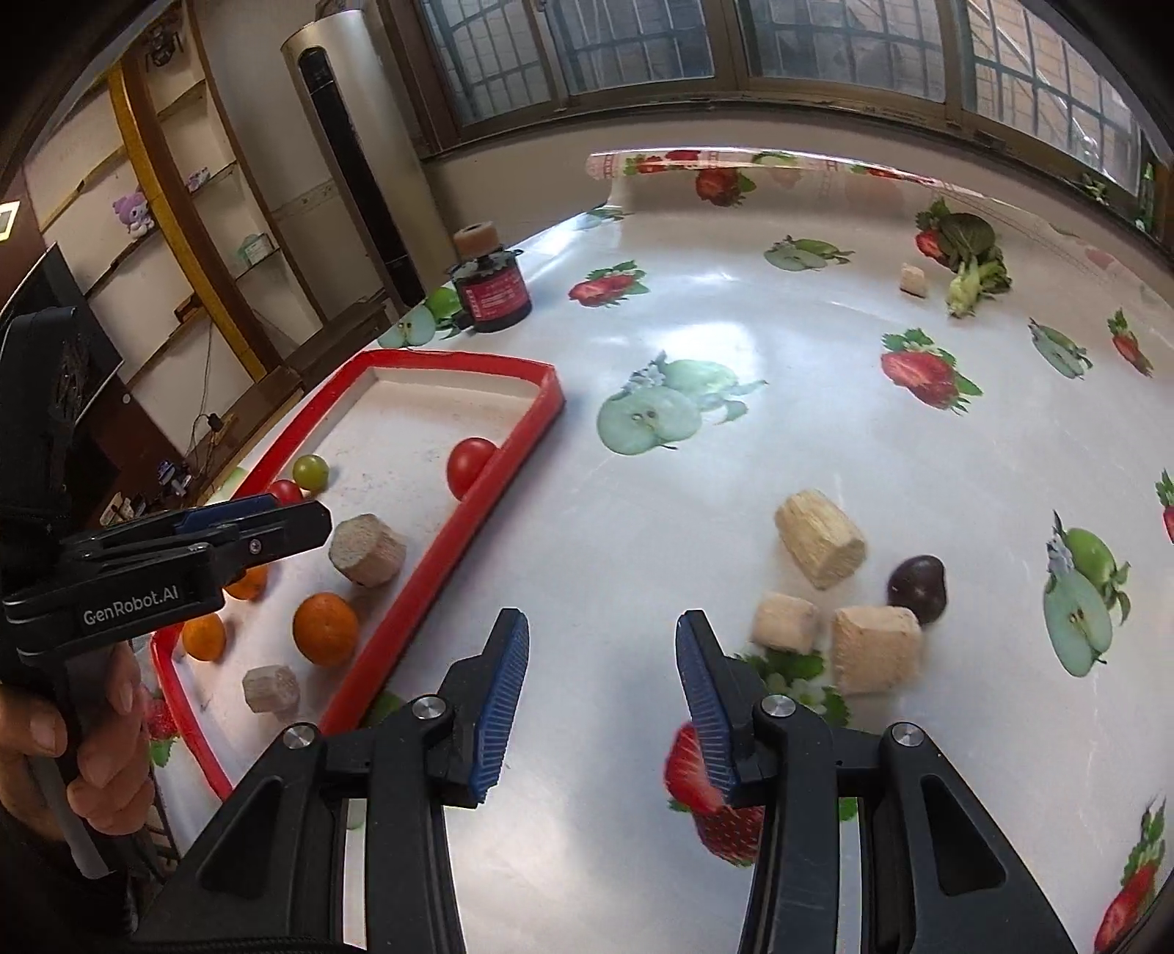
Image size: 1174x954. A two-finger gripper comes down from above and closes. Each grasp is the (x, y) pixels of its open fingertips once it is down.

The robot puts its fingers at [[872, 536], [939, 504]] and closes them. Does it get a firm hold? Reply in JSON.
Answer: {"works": false, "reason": "misses"}

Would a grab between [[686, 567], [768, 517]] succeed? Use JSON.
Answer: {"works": false, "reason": "finger_hits_object"}

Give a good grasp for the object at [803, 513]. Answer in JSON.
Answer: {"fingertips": [[761, 569], [864, 523]]}

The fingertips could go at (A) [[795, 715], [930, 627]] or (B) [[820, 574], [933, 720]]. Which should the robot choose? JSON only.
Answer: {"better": "A", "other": "blocked"}

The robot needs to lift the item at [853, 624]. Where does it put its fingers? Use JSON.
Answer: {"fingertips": [[851, 733], [875, 595]]}

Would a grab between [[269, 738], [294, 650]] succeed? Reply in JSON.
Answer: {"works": true}

